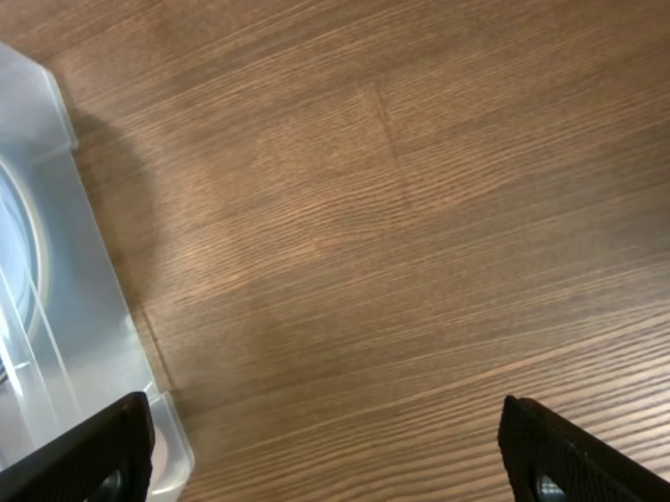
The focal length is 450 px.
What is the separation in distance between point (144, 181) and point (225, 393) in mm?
174

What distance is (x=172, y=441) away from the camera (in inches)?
13.82

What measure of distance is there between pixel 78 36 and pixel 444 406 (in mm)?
392

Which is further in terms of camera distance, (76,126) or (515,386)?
(76,126)

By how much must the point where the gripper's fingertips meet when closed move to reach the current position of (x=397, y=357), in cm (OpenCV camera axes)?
(4.5, 4.3, 23.4)

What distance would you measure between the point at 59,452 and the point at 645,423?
0.364 metres

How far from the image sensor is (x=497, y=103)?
0.309 m

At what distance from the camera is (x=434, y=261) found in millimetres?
321

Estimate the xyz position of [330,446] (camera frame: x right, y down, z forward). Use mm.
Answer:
(-4, 147, 340)

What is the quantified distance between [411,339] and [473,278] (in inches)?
2.46

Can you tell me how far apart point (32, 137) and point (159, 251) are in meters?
0.116

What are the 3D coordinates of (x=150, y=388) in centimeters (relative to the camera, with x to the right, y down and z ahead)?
(-14.2, 10.6, 34.8)

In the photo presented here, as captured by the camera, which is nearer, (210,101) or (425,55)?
(425,55)

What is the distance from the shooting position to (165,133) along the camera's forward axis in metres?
0.342

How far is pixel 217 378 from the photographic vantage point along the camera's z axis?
34.9 centimetres

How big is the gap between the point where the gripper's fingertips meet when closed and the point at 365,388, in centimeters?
24.9

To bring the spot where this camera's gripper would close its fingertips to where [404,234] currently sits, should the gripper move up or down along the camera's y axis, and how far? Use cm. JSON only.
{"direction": "up", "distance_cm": 4.6}

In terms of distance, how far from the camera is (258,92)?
33.0 centimetres

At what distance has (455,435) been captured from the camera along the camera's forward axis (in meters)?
0.327

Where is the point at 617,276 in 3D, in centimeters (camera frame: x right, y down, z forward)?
(19.3, 1.8, 30.6)

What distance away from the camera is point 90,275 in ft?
1.075

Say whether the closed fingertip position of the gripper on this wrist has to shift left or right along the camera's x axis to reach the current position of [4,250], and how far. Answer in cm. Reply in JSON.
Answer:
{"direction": "left", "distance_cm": 17.5}

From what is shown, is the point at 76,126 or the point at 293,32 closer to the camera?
the point at 293,32

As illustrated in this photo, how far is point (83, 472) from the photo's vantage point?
6.9cm

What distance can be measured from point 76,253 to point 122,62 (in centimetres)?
14.9
